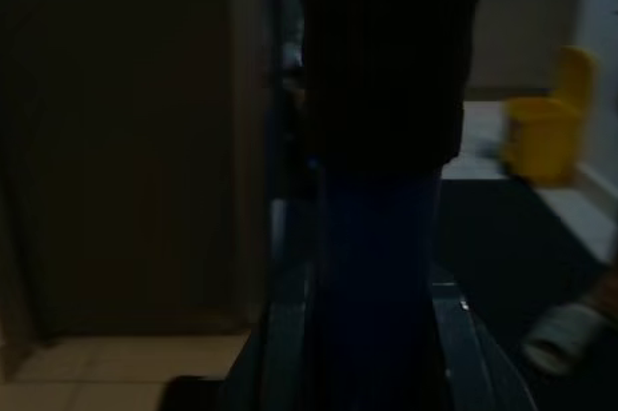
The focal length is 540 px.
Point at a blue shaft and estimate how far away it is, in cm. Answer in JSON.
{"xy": [377, 222], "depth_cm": 7.0}
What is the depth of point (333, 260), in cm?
7.5
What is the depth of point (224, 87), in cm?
100.4
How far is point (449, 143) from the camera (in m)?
0.07
